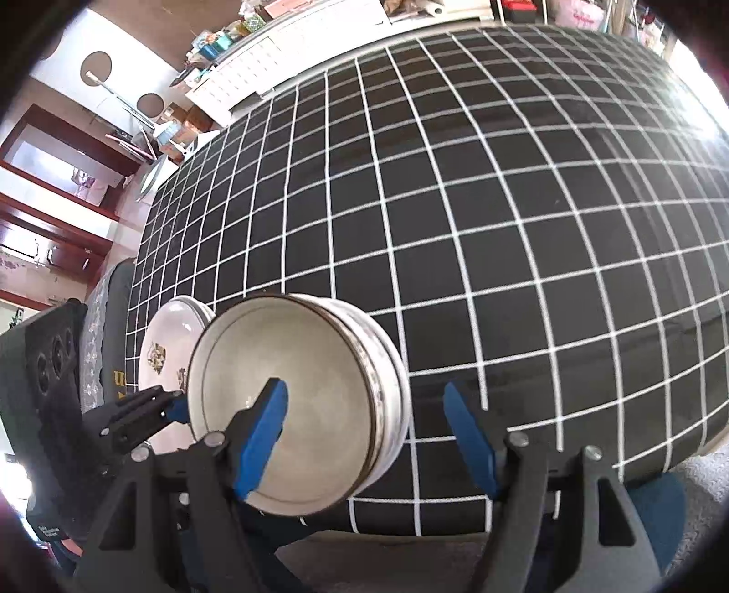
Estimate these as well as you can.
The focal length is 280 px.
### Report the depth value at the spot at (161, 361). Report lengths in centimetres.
About 26.9 centimetres from the camera.

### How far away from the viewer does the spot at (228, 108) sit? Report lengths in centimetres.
It's roughly 119.2 centimetres from the lens.

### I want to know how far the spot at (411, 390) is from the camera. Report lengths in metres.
It's about 0.184 metres away.

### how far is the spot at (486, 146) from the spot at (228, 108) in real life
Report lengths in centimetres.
Roughly 172.1 centimetres.

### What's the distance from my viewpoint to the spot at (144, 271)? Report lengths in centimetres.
That's 39.8 centimetres.

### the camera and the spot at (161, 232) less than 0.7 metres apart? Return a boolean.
true

